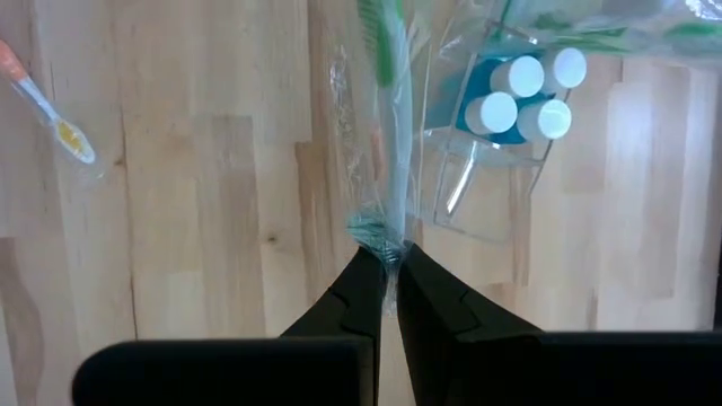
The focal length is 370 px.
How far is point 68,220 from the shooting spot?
255 mm

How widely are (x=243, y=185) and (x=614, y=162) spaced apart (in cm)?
32.6

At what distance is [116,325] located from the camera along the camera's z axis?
0.880ft

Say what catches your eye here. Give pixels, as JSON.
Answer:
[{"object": "green toothbrush", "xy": [384, 51]}]

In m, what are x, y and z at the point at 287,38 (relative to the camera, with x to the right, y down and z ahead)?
(-0.053, -0.118, 0.268)

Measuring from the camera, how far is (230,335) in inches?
11.20

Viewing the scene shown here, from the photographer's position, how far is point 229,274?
0.917 ft

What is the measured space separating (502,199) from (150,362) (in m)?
0.315

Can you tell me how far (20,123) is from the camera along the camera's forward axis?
0.243m

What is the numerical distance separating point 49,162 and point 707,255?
57.8cm

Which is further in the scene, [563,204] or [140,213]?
[563,204]

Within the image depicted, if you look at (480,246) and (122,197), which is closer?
(122,197)

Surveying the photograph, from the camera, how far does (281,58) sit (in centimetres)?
26.9

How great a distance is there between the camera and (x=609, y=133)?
0.328m

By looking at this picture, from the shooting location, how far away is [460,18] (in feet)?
0.953

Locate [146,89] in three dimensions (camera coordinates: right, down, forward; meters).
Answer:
(-0.149, -0.077, 0.255)

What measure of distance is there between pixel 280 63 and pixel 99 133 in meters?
0.134

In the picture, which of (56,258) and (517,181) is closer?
(56,258)
